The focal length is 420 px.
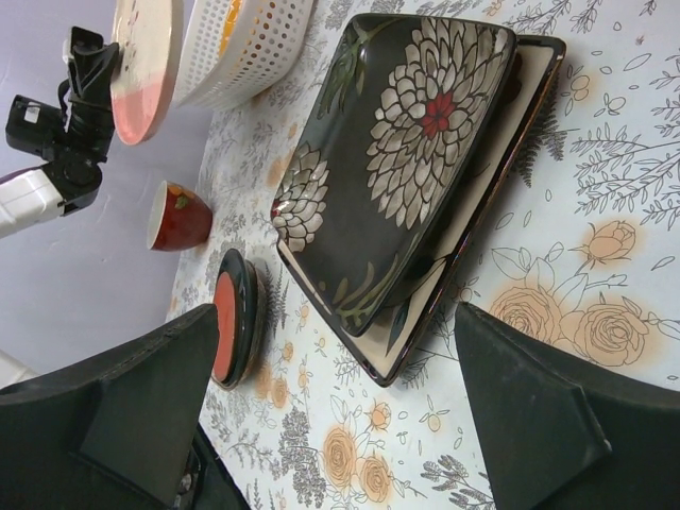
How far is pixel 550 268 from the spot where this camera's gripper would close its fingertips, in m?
0.115

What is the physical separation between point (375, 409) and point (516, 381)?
0.651 feet

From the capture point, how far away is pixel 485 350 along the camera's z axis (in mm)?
117

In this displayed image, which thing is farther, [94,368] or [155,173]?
[155,173]

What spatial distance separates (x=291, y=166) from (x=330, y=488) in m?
0.265

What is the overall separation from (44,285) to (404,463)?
0.741 metres

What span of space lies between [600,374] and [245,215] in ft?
1.668

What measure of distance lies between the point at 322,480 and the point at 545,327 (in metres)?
0.209

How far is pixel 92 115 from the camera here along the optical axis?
552mm

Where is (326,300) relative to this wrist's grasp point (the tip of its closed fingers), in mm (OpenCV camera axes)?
(-8, 9, 143)

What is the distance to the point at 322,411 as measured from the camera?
1.078ft

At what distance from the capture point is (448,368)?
9.34 inches

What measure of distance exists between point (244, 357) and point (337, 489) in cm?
15.9

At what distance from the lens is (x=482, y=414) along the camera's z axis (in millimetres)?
119

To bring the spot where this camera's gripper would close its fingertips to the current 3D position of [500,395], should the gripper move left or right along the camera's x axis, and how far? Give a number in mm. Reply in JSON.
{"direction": "right", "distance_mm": 42}

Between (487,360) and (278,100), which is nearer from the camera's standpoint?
(487,360)

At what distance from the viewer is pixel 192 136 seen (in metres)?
0.826

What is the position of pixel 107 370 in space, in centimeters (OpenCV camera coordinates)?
(-4.8, 2.3, 8.5)

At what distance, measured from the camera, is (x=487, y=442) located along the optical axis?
0.379ft

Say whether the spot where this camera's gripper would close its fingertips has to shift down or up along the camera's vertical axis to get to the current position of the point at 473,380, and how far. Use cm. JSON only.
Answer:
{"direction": "down", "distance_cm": 1.8}

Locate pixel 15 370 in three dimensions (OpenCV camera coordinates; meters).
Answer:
(-0.381, 0.130, 0.483)

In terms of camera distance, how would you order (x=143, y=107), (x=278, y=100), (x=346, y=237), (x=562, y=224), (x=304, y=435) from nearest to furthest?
(x=562, y=224), (x=346, y=237), (x=304, y=435), (x=143, y=107), (x=278, y=100)

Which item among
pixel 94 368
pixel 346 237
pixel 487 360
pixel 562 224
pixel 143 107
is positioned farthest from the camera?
pixel 143 107

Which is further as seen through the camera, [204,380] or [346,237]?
[346,237]

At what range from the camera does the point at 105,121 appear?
567 mm

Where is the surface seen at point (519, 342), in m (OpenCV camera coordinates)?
(0.044, 0.021, 0.103)

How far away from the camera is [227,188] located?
0.641 metres
